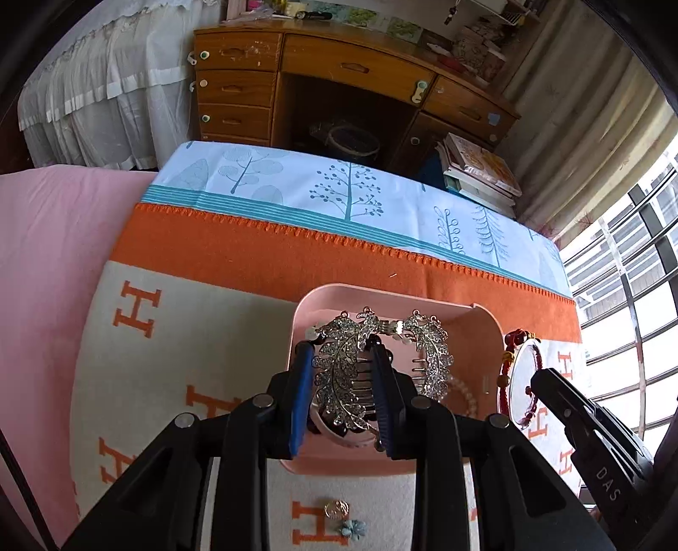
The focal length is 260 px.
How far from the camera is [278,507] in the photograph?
0.142 meters

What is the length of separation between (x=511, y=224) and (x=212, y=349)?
441 mm

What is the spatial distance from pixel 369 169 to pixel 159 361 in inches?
12.44

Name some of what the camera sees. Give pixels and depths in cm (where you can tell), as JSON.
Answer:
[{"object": "pink tray", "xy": [381, 296], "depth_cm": 19.0}, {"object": "gold charm", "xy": [336, 509], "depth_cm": 14.7}, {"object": "silver rhinestone leaf hair comb", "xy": [345, 377], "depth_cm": 11.6}, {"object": "pearl strand", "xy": [459, 394]}]

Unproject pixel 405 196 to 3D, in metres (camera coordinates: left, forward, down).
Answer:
(-0.085, 0.305, -0.113)

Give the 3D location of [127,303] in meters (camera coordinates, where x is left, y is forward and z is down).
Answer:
(0.188, 0.178, 0.014)

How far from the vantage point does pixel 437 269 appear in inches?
10.39

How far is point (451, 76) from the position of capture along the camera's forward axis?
1.844ft

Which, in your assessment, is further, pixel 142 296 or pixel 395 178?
pixel 395 178

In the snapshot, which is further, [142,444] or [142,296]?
[142,296]

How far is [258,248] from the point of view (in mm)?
229

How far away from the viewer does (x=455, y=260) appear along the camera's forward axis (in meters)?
0.279

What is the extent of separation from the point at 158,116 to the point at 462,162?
1.089m

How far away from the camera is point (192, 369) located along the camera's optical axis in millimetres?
173

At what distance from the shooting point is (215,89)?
68.1 cm

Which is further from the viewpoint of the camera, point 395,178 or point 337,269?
point 395,178

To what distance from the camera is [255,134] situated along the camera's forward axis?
2.892 feet

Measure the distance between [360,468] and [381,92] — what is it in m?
0.941
